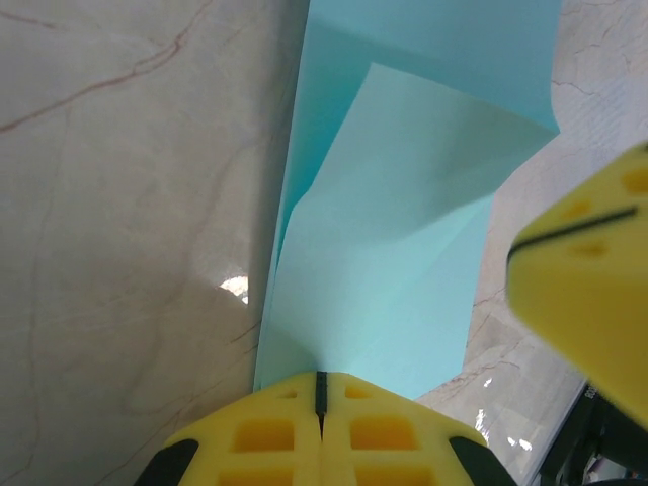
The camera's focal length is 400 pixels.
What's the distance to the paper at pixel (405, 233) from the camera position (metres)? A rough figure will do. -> The paper at pixel (405, 233) sits about 0.10 m away.
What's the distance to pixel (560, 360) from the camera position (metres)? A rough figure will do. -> Pixel (560, 360) sits about 0.25 m away.
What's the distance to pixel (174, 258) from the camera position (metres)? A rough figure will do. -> Pixel (174, 258) sits about 0.06 m away.
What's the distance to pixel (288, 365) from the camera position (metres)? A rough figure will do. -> Pixel (288, 365) sits about 0.09 m away.
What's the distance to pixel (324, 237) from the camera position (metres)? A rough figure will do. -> Pixel (324, 237) sits about 0.09 m away.
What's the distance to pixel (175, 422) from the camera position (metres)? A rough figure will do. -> Pixel (175, 422) sits about 0.07 m away.
